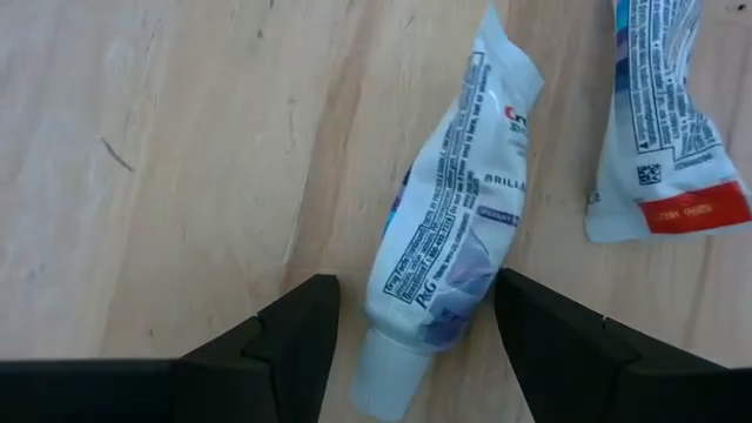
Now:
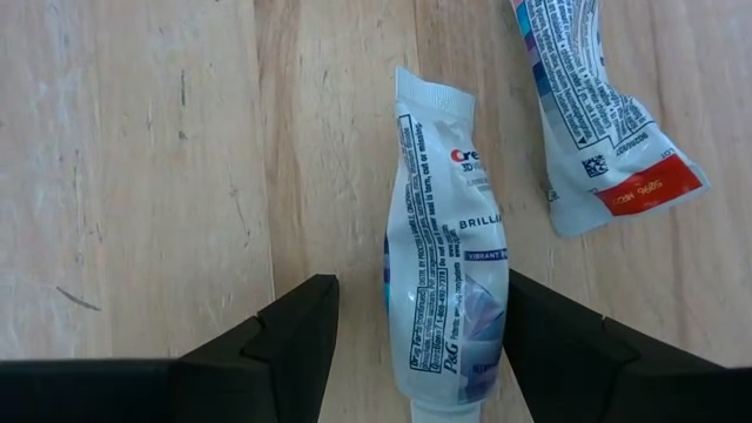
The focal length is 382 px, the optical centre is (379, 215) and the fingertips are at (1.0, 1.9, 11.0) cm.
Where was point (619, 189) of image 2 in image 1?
[666, 204]
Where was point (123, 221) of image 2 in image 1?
[182, 96]
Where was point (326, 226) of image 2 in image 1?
[367, 158]
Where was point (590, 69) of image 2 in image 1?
[676, 75]
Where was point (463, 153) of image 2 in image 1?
[516, 114]
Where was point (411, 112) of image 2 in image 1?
[486, 52]
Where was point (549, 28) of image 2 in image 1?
[647, 26]
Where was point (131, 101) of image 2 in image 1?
out of view
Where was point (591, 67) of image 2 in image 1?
[677, 74]
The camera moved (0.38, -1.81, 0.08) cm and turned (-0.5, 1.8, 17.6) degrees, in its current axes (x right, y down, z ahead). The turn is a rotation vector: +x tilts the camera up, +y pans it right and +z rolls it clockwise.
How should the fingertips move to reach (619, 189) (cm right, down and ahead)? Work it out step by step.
Same point in image 1: (666, 204)
Lens distortion: small
With the camera's turn undone = (666, 204) rotated by (0.5, -1.8, -17.6) degrees = (631, 118)
Shift in y = 118 − 189 = -71 px
Pixels from centre = 118 − 215 = -97 px
Depth = (focal length × move down − pixels from centre × move ahead) ÷ shift = (382 × (-1.81) − (-97) × 0.08) ÷ (-71) = (-691.42 − (-7.76)) ÷ (-71) = -683.66 ÷ (-71) = 9.6 cm
Right of the camera = (x − centre x) × depth ÷ focal length = (619 − 379) × 9.6 ÷ 382 = 6.0 cm
Down from the camera = (y − centre y) × depth ÷ focal length = (189 − 215) × 9.6 ÷ 382 = -0.7 cm
From the fingertips = (right, down, depth) − fingertips = (6.0, -0.7, 9.6) − (1.0, 1.9, 11.0) = (5.0, -2.6, -1.4) cm
Between the fingers? no
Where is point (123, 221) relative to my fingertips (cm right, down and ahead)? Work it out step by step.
Same point in image 1: (182, 96)
Lens distortion: small
With the camera's turn undone = (182, 96) rotated by (0.5, -1.8, -17.6) degrees = (138, 159)
Shift in y = 159 − 221 = -62 px
Pixels from centre = 159 − 215 = -56 px
Depth = (focal length × move down − pixels from centre × move ahead) ÷ shift = (382 × (-1.81) − (-56) × 0.08) ÷ (-62) = (-691.42 − (-4.48)) ÷ (-62) = -686.94 ÷ (-62) = 11.1 cm
Right of the camera = (x − centre x) × depth ÷ focal length = (123 − 379) × 11.1 ÷ 382 = -7.4 cm
Down from the camera = (y − centre y) × depth ÷ focal length = (221 − 215) × 11.1 ÷ 382 = 0.2 cm
From the fingertips = (right, down, depth) − fingertips = (-7.4, 0.2, 11.1) − (1.0, 1.9, 11.0) = (-8.4, -1.7, 0.1) cm
Between the fingers? no
